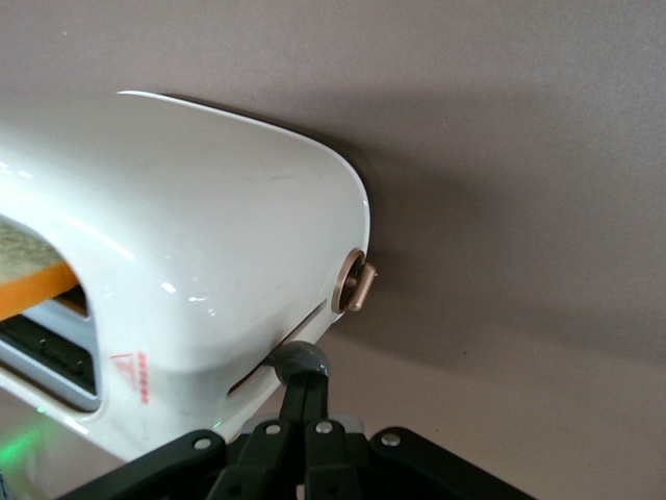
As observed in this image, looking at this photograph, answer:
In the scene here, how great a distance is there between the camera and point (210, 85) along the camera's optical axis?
10.95 inches

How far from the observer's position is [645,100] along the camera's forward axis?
0.616 feet

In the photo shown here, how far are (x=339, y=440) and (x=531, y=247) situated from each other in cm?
17.6

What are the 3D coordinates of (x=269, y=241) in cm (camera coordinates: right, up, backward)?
(-2.7, 0.4, -15.6)

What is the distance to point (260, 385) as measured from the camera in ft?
0.543

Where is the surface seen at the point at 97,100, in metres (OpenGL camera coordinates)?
(-0.138, 0.087, -0.228)

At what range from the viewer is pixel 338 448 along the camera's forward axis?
0.099m

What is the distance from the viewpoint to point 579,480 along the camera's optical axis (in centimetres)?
26.5

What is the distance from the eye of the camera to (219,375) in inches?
5.49

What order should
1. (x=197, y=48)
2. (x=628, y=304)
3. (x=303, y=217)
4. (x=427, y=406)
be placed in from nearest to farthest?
(x=303, y=217) → (x=628, y=304) → (x=197, y=48) → (x=427, y=406)

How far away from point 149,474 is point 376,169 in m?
0.202

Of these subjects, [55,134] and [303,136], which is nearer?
[55,134]

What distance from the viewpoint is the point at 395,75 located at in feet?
0.749

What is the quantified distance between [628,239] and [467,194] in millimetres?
85

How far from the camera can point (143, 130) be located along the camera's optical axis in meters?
0.186

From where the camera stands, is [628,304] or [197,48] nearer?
[628,304]

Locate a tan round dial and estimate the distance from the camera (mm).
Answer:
[353, 284], 231 mm

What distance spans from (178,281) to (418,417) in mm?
236

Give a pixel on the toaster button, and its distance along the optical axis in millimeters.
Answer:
(301,360), 155 millimeters
